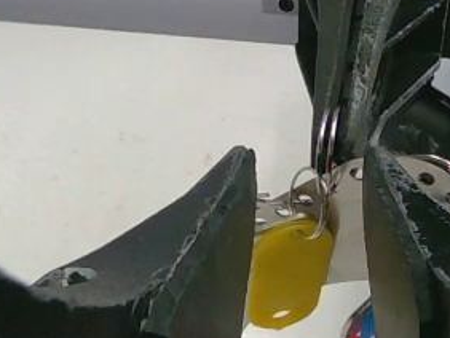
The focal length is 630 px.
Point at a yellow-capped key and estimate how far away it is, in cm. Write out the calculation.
Pixel: (288, 260)
Edges: (284, 327), (296, 220)
Apparent size = √((296 − 284)² + (327 − 220)²) = 108 px
Actual size ≈ 2.9 cm
Distance from the camera = focal length × actual size ÷ apparent size = 630 × 2.9 ÷ 108 = 16.9 cm
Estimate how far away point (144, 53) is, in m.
0.754
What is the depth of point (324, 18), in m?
0.172
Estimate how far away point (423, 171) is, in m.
0.161
